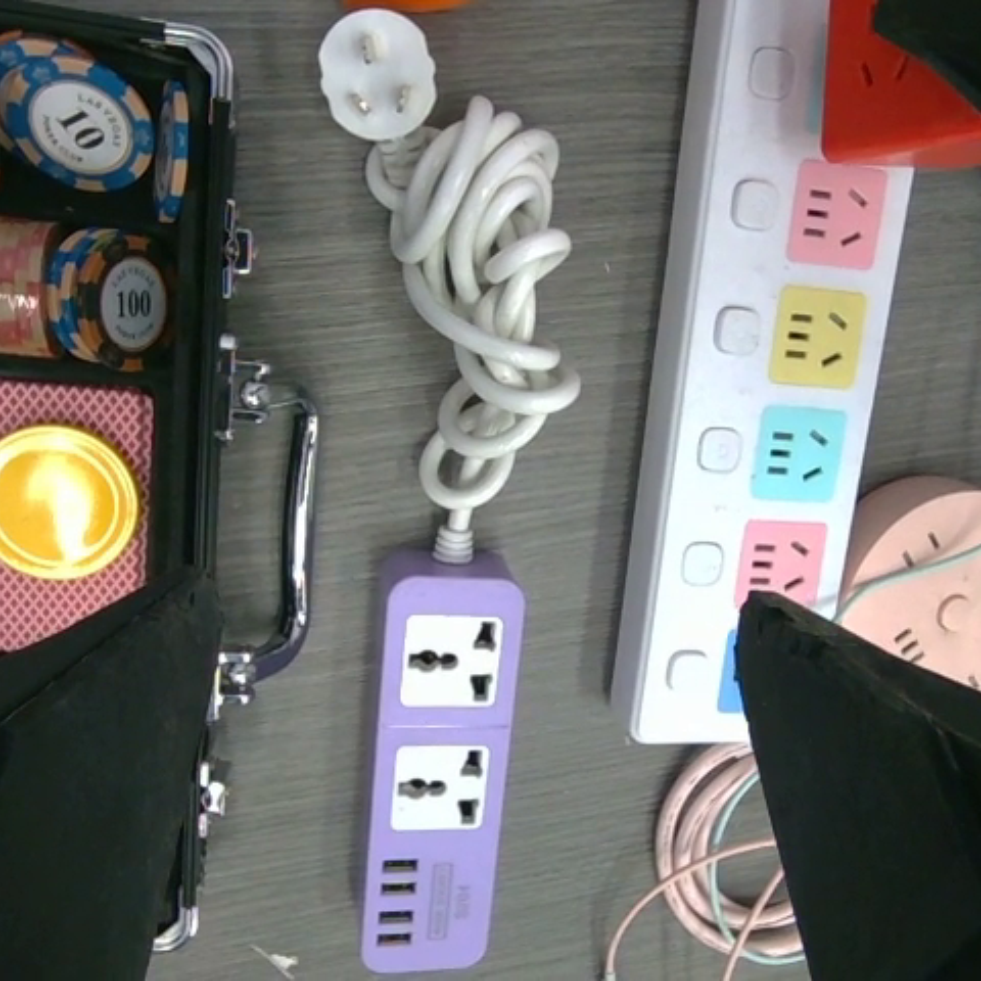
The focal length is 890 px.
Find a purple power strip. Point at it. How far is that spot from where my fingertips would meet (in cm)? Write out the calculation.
Where the fingertips would meet: at (479, 601), depth ≈ 14.9 cm
Purple power strip: at (430, 863), depth ≈ 32.7 cm
Forward = object depth - fingertip depth = 32.7 - 14.9 = 17.8 cm
Right of the fingertips ≈ -2.2 cm
Down from the fingertips ≈ 11.9 cm
Distance = √(forward² + right² + down²) = √(17.8² + (-2.2)² + 11.9²) = 21.5 cm
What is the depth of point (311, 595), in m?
0.327
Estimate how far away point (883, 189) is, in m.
0.304
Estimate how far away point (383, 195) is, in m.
0.286
